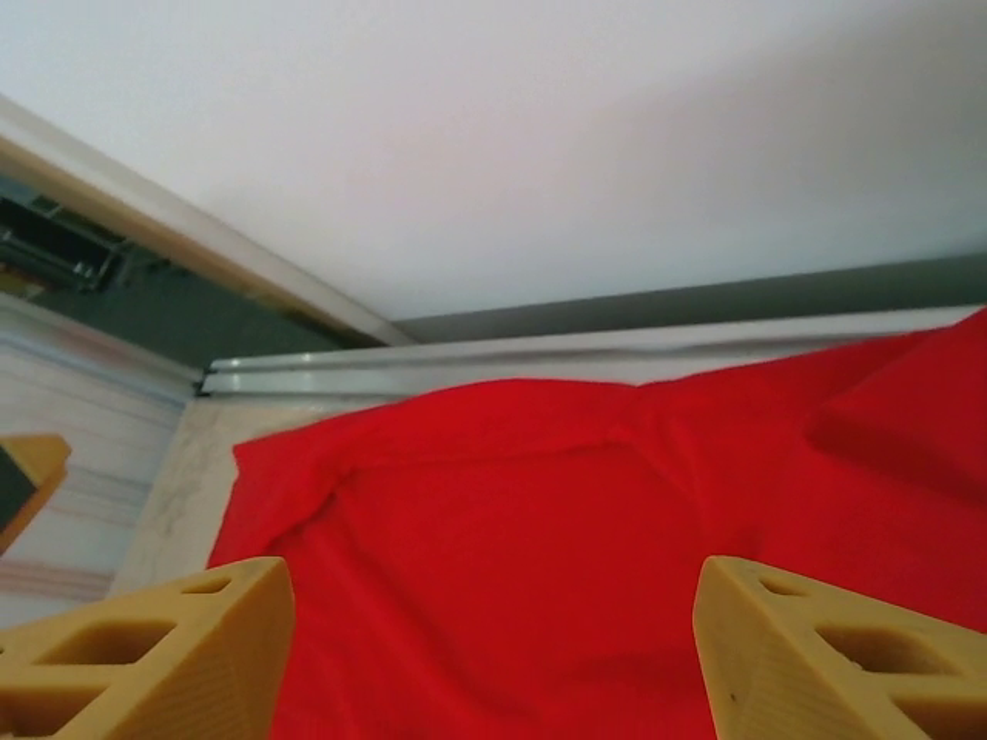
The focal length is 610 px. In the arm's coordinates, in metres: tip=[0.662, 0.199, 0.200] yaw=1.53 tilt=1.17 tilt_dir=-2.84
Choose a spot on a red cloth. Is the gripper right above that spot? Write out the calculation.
Red cloth: pixel (495, 546)
Where the gripper would land: (809, 683)
Offset right in the picture: about -0.138 m
Offset up in the picture: about 0.072 m
Picture right, in the arm's axes = (cos(yaw), sin(yaw)) = (cos(1.53), sin(1.53)) = (0.041, 0.999)
Picture up, in the arm's axes = (-sin(yaw), cos(yaw)) = (-0.999, 0.041)
Move = offset right * picture right + offset up * picture up = -0.138 * (0.041, 0.999) + 0.072 * (-0.999, 0.041) = (-0.078, -0.135) m
Goal = tip + move = (0.662, 0.199) + (-0.078, -0.135) = (0.584, 0.064) m
Length of the move = sqrt((-0.078)^2 + (-0.135)^2) = 0.156 m
Lined up (within 0.02 m)? 0.156 >= 0.02, so no
